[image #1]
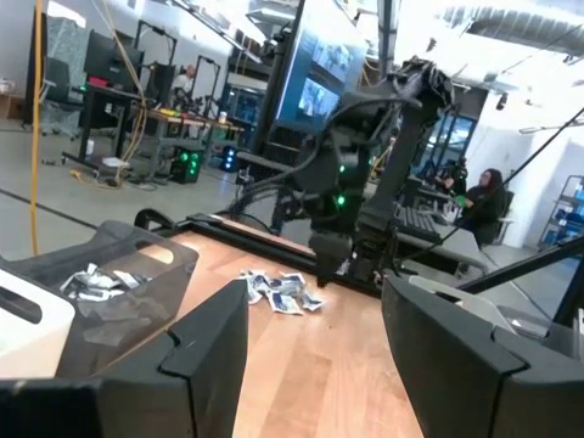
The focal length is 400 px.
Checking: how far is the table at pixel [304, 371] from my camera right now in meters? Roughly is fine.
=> 0.5
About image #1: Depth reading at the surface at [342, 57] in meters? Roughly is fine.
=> 1.4
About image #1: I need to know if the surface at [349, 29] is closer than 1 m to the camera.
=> no
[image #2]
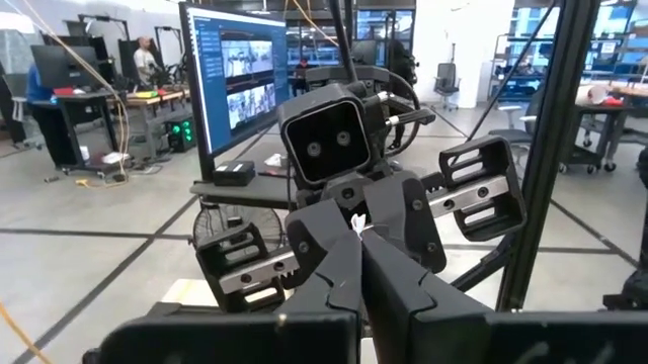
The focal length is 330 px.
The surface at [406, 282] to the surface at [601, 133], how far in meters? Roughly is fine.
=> 4.6
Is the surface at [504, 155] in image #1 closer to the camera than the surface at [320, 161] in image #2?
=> no
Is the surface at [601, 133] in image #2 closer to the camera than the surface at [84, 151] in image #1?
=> yes
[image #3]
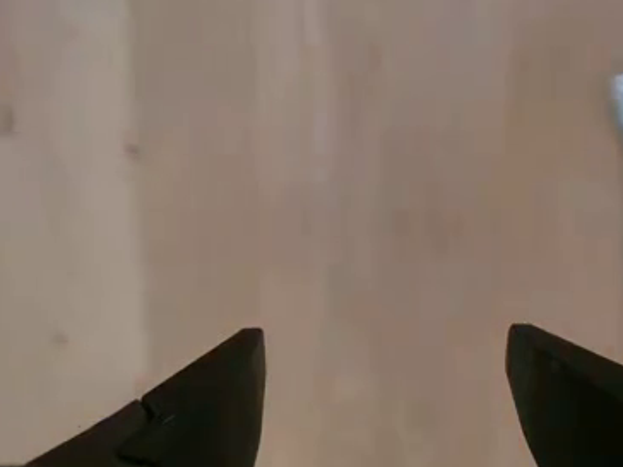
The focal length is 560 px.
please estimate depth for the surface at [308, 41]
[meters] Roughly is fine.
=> 0.2
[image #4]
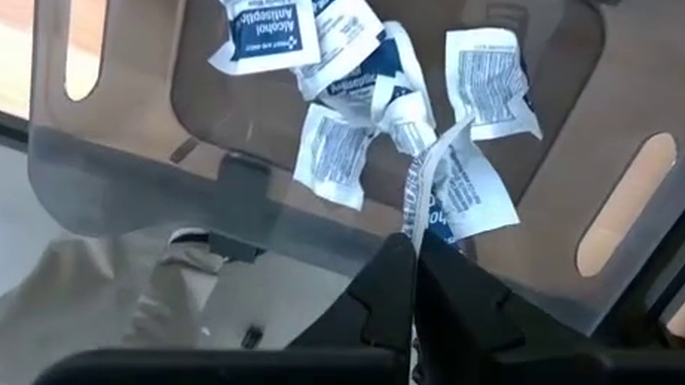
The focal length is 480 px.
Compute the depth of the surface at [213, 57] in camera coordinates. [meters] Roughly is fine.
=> 0.2
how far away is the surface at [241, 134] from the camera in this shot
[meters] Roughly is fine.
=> 0.2
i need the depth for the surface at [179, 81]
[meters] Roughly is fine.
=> 0.2
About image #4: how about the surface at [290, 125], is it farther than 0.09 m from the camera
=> yes
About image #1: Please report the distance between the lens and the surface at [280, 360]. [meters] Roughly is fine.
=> 0.5
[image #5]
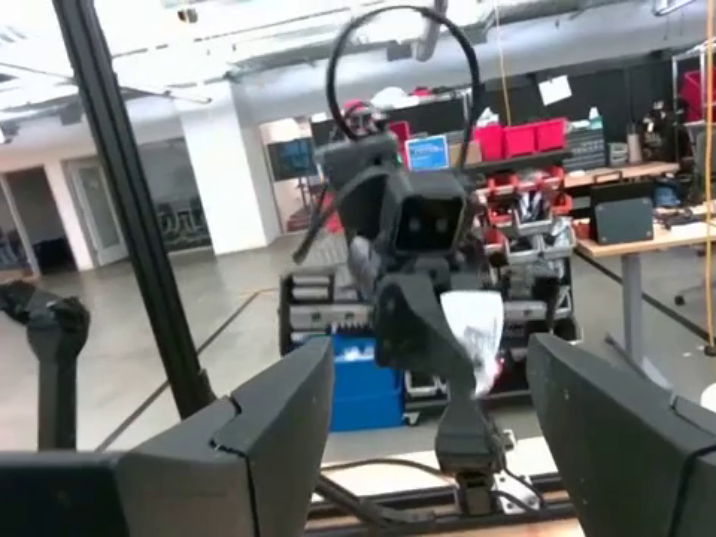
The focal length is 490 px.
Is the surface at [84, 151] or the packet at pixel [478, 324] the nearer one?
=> packet at pixel [478, 324]
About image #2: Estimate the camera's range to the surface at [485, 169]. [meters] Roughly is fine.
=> 0.2
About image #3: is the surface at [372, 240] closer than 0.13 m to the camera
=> no
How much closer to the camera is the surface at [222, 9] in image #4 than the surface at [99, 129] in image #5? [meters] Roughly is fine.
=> 0.4
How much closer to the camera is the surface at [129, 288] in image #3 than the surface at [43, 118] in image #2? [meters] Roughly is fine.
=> 3.6
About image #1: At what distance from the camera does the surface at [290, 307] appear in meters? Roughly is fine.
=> 0.6
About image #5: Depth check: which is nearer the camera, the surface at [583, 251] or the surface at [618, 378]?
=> surface at [618, 378]
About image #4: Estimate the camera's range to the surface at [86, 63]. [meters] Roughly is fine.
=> 0.2
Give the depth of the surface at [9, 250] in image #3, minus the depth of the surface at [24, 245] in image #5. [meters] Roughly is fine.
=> -5.1
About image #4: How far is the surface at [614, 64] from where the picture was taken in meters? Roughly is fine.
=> 0.2
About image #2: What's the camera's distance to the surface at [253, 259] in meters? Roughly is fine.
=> 0.2
